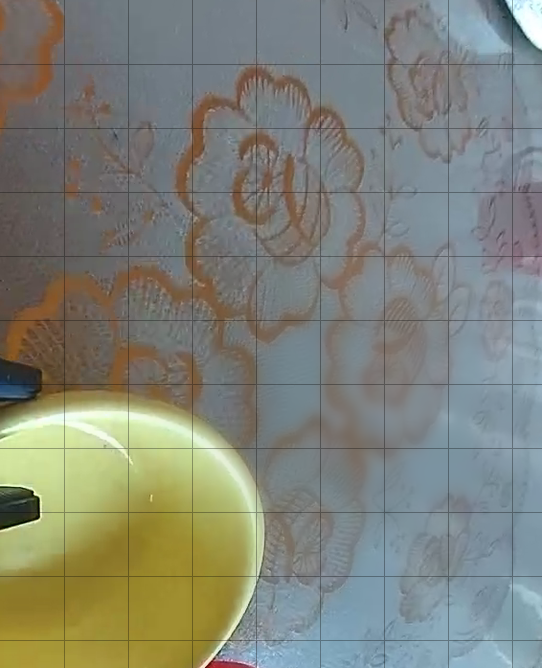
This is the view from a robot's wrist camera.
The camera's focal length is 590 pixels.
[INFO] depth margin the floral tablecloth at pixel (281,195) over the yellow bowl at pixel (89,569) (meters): 0.078
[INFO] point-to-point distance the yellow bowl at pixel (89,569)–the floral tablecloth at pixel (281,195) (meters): 0.168
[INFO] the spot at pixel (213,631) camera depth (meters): 0.169
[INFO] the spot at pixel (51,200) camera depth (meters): 0.182
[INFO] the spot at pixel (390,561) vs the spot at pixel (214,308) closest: spot at pixel (214,308)
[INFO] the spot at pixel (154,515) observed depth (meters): 0.172
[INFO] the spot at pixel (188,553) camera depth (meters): 0.172
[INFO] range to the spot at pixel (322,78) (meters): 0.262
